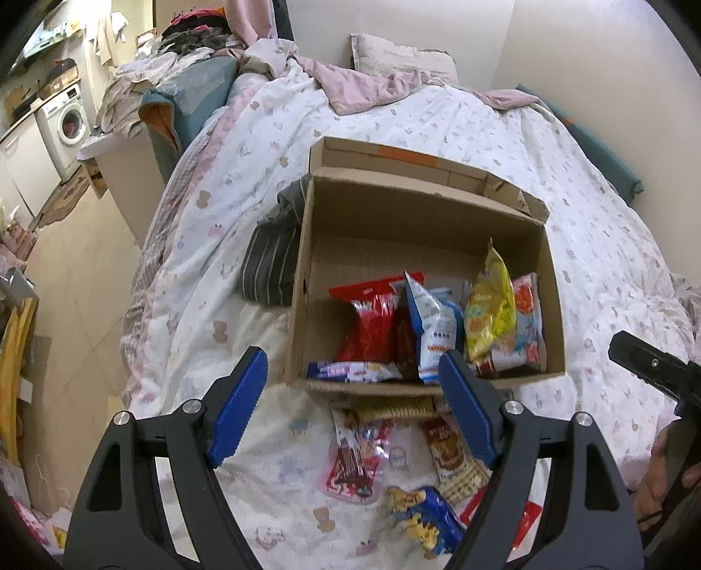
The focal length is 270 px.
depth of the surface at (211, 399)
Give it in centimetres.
7.2 centimetres
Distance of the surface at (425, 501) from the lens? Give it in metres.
0.148 metres
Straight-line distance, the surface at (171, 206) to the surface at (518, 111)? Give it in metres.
1.293 metres
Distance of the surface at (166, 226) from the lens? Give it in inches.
13.9 inches
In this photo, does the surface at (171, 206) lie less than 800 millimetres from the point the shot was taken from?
yes
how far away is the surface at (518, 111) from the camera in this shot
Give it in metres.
0.842 metres
